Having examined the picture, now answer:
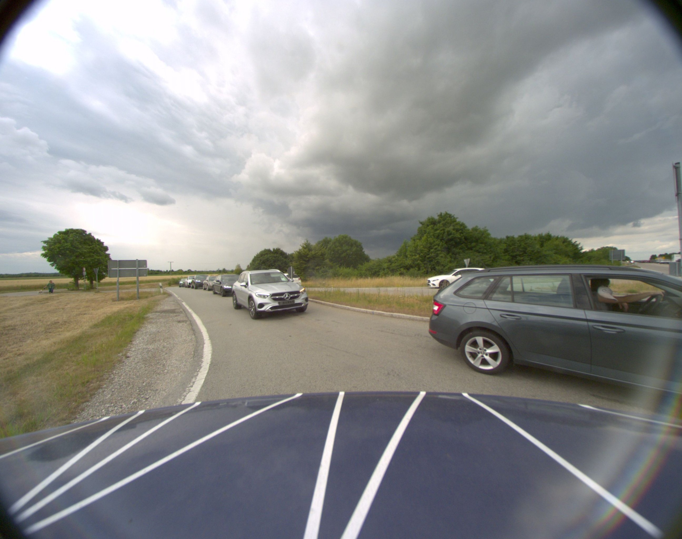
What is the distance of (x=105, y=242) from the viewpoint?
3991cm

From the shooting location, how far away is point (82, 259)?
31.1m

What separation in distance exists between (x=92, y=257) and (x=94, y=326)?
3499 centimetres

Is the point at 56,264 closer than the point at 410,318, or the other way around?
the point at 410,318

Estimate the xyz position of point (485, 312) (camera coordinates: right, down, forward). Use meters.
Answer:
(1.97, 0.55, 3.30)

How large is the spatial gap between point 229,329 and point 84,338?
415 centimetres

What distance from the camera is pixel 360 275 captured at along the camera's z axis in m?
34.9

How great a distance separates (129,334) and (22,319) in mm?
9788

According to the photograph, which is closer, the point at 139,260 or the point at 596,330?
the point at 596,330

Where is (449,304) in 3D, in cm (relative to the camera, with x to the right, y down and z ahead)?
(162, 48, 362)

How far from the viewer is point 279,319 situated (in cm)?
813

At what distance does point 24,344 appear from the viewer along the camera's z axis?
21.7 ft

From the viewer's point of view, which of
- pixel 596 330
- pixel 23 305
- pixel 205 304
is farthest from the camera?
pixel 23 305

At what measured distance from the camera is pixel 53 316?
1167 cm

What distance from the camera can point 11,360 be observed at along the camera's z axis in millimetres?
5177

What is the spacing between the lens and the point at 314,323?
746 cm

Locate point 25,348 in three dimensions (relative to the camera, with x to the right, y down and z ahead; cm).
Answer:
(-821, 197, 621)

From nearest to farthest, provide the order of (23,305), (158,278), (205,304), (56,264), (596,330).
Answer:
(596,330)
(205,304)
(23,305)
(56,264)
(158,278)

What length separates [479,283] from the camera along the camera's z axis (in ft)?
11.4

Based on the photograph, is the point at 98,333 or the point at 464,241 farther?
the point at 464,241

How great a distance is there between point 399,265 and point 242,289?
27.1 meters

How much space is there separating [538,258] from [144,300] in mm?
46283

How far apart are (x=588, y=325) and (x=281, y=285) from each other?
8186 mm
